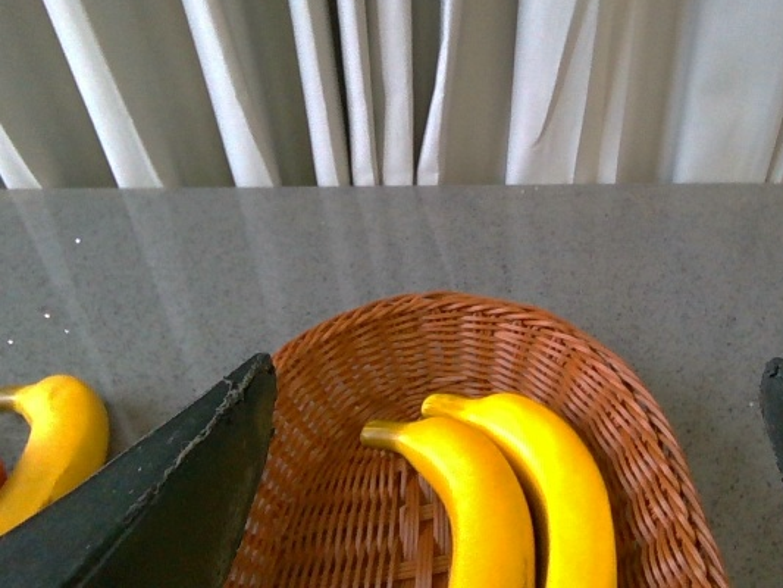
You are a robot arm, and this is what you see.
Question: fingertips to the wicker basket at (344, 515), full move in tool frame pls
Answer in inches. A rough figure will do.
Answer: Move the gripper 3 in left, 8 in down and 5 in forward.

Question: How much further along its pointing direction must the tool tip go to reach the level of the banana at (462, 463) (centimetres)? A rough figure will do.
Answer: 12 cm forward.

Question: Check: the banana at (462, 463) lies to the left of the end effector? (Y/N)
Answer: Y

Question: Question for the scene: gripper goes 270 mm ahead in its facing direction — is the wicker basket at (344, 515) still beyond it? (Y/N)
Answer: N

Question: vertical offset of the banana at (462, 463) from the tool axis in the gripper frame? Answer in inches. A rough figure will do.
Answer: The up/down move of the end effector in its own frame that lines it up with the banana at (462, 463) is 7 in down.

